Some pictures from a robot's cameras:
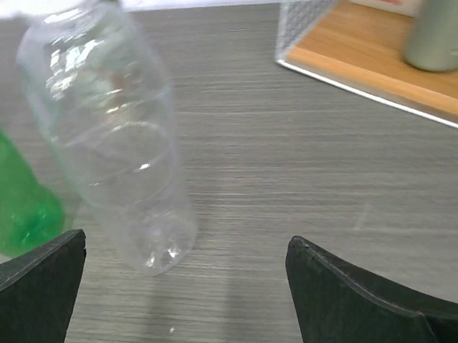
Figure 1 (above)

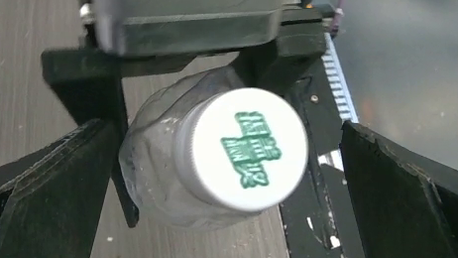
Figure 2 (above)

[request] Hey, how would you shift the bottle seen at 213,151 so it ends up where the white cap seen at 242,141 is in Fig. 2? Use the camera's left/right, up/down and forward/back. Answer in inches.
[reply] right by 0.3 in, up by 0.1 in and forward by 0.1 in
